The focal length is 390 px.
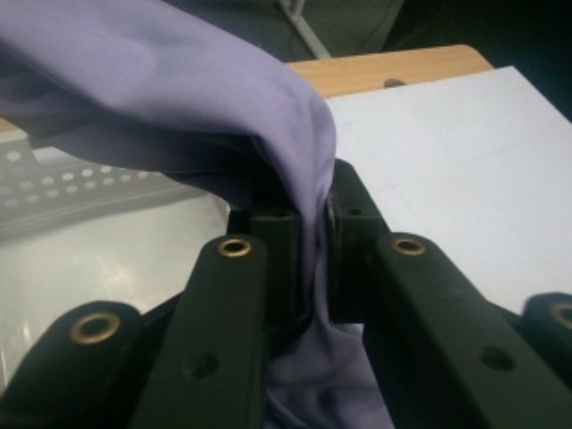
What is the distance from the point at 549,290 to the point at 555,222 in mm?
112

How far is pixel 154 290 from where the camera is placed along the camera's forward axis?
0.314 m

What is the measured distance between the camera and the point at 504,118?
60.2cm

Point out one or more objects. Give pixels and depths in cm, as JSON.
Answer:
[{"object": "cloth", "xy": [195, 99], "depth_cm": 9.1}]

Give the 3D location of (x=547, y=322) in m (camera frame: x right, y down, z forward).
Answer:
(0.042, 0.018, 0.063)

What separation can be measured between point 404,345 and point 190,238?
299 mm

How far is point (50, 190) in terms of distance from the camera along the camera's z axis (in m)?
0.309

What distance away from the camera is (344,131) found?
0.485 m

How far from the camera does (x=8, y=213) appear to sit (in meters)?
0.303

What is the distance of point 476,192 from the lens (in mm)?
486

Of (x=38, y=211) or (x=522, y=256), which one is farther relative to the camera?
(x=522, y=256)

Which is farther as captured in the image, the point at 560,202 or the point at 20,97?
the point at 560,202

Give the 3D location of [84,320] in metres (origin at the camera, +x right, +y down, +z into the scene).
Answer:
(-0.033, 0.017, 0.062)

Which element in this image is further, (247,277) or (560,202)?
(560,202)

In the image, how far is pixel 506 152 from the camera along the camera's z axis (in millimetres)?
551

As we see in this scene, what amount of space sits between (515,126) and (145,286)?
22.78 inches

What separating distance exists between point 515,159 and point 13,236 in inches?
23.63

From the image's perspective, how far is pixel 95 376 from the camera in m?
0.052
